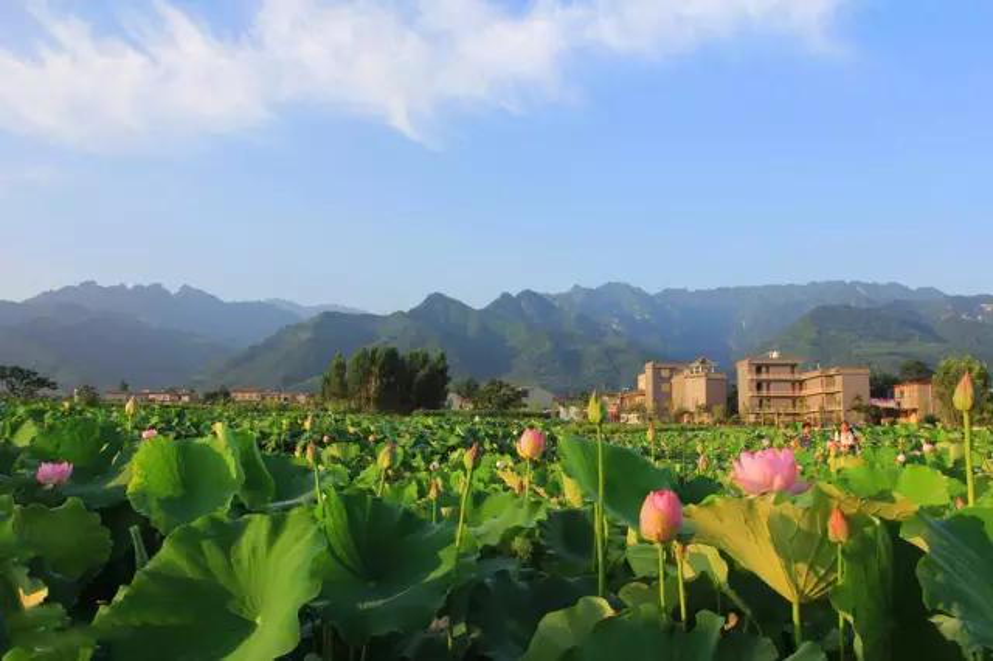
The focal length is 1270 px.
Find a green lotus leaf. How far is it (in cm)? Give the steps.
Position in the image: (773, 540)
Edges: (689, 506), (835, 567)
Size in pixels = √((835 - 689)² + (567 - 506)²) = 158 px
Real size ≈ 44.0 cm
Depth = focal length · real size / size in pixels = 1270 · 44.0 / 158 = 353.7 cm
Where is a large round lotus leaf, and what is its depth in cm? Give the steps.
Position in the image: (382, 567)
Edges: (351, 494), (410, 630)
Size in pixels = √((410 - 351)² + (630 - 494)²) = 148 px
Real size ≈ 41.8 cm
Depth = focal length · real size / size in pixels = 1270 · 41.8 / 148 = 358.7 cm
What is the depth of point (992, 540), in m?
3.552
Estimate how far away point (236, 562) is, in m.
3.559
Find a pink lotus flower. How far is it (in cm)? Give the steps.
Position in the image: (768, 472)
Edges: (734, 469), (806, 483)
Size in pixels = √((806 - 734)² + (483 - 469)²) = 73 px
Real size ≈ 20.6 cm
Depth = focal length · real size / size in pixels = 1270 · 20.6 / 73 = 358.4 cm
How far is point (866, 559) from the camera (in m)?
3.532
